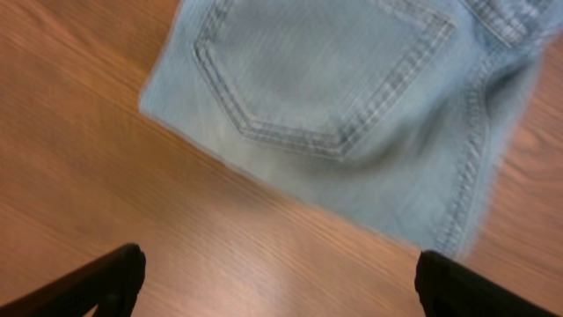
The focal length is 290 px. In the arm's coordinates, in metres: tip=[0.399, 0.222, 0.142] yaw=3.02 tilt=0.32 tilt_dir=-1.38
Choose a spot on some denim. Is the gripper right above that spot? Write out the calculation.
Denim: pixel (353, 98)
Where the gripper would land: (299, 174)
Offset right in the picture ≈ 0.042 m
Offset up in the picture ≈ 0.062 m
Picture right, in the arm's axes = (cos(yaw), sin(yaw)) = (cos(3.02), sin(3.02)) = (-0.993, 0.121)
Picture up, in the arm's axes = (-sin(yaw), cos(yaw)) = (-0.121, -0.993)
Move = offset right × picture right + offset up × picture up = 0.042 × (-0.993, 0.121) + 0.062 × (-0.121, -0.993) = (-0.049, -0.056) m
New position = tip + move = (0.399, 0.222) + (-0.049, -0.056) = (0.350, 0.166) m
Distance to move = √((-0.049)² + (-0.056)²) = 0.074 m
Lined up (within 0.02 m)? 0.074 ≥ 0.02, so no
